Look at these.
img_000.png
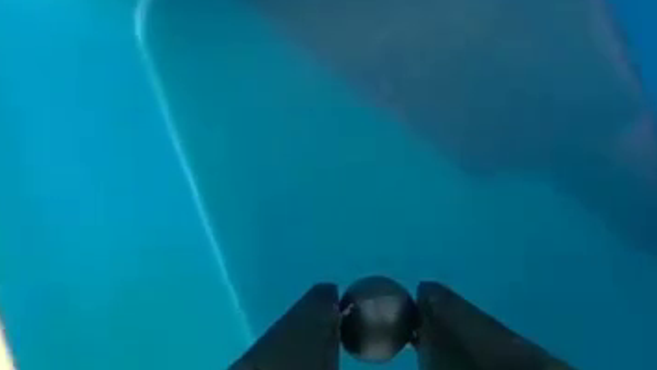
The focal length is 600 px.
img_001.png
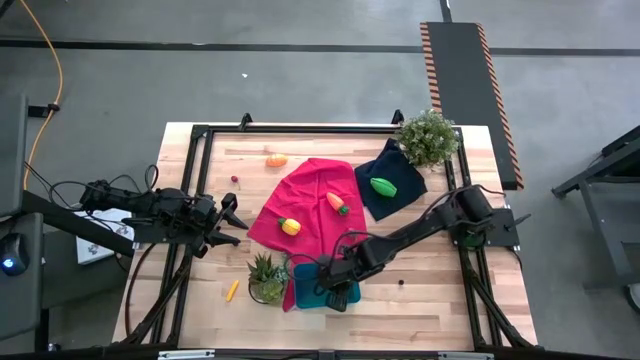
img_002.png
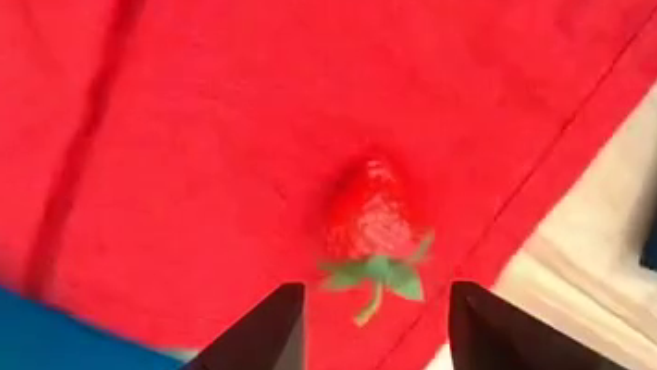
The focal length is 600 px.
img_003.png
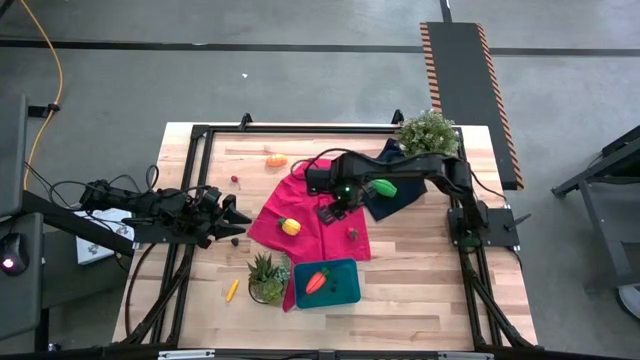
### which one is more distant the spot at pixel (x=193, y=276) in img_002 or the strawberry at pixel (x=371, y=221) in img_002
The spot at pixel (x=193, y=276) in img_002.

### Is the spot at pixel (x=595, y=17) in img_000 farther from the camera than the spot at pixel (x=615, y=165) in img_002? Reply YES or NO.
NO.

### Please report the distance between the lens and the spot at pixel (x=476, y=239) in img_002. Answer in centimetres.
About 21cm.

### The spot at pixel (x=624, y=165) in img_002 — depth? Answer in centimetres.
About 19cm.

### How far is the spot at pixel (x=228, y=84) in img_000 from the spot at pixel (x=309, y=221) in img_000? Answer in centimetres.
About 4cm.

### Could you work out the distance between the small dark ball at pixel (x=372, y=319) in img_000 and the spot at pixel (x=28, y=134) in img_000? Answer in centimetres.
About 8cm.

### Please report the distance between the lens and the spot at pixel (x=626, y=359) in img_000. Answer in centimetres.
About 13cm.

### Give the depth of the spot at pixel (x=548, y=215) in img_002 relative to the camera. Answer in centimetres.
About 20cm.

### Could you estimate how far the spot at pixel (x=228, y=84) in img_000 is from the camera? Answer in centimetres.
About 16cm.

